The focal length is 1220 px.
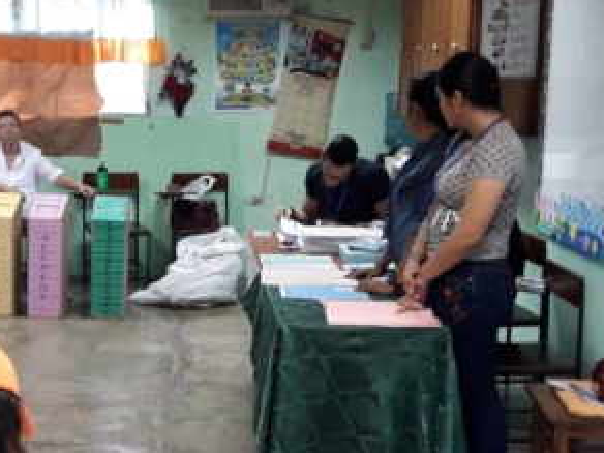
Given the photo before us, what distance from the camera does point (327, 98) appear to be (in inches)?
344

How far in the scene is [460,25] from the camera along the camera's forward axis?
6.14 m

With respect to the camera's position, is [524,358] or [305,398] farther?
[524,358]

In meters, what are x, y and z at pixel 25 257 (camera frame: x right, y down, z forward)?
(-1.77, 0.20, 7.74)

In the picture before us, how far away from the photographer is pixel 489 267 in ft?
12.8

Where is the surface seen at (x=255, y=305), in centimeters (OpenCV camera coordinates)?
(-19, 32, 498)

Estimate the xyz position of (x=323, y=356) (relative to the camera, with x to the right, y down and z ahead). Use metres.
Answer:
(0.07, 0.39, 3.71)

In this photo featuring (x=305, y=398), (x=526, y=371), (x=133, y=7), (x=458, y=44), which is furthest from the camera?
(x=133, y=7)

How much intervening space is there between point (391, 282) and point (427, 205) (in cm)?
34

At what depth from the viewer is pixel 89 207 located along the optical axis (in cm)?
847

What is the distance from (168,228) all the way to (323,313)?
4.96m

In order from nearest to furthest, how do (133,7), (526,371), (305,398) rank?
(305,398) < (526,371) < (133,7)

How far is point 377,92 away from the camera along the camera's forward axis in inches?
346

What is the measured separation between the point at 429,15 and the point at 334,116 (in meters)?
1.85

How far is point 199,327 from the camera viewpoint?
23.3 feet

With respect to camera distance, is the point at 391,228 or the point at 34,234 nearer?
the point at 391,228

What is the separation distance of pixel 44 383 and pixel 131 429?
0.85 metres

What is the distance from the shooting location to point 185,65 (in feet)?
28.3

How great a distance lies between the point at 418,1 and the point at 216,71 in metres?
1.83

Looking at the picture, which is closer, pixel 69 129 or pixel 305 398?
pixel 305 398

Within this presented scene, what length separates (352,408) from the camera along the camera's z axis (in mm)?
3750

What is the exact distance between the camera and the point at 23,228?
762cm

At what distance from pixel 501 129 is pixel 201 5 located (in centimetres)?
506
